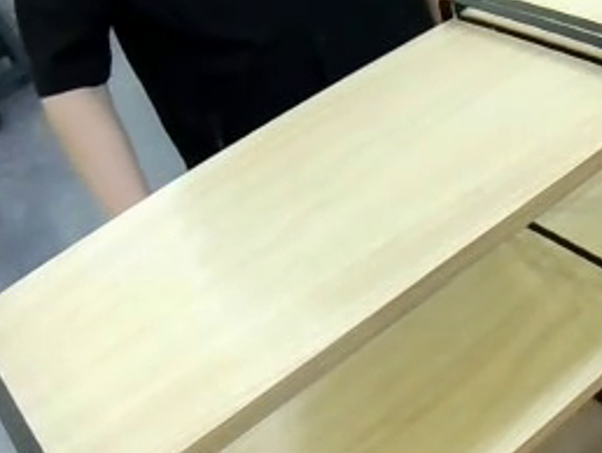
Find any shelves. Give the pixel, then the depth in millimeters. (346,204), 457 mm
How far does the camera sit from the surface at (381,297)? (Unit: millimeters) about 392 mm
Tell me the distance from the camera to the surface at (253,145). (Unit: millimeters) about 530 mm
